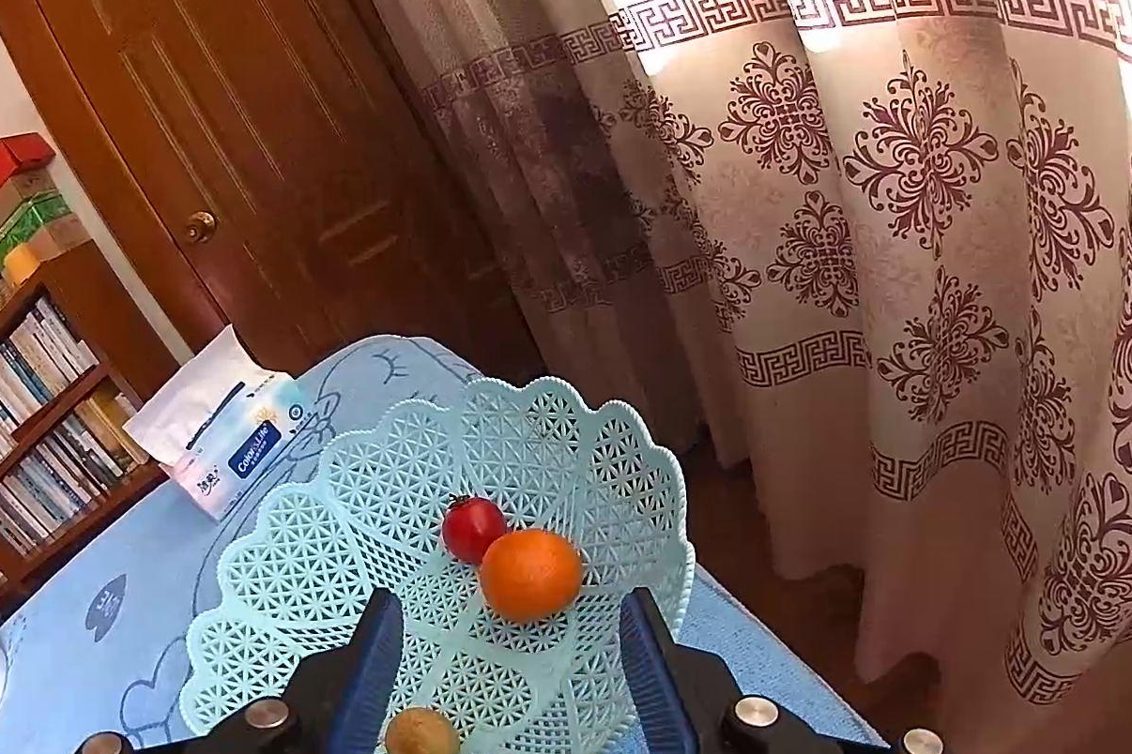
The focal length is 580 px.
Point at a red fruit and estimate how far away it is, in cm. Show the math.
Position in the image: (473, 523)
Edges: (449, 551), (492, 501)
Size in the image = √((492 − 449)² + (551 − 501)²) = 66 px
Actual size ≈ 3.0 cm
Depth = focal length × actual size / size in the image = 580 × 3.0 / 66 = 26.4 cm
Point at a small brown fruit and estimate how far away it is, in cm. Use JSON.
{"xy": [420, 739], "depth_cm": 17.9}
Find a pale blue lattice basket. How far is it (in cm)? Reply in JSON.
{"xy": [536, 701], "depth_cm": 20.2}
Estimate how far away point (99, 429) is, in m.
1.121
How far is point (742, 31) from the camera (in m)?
0.385
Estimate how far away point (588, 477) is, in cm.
24.1
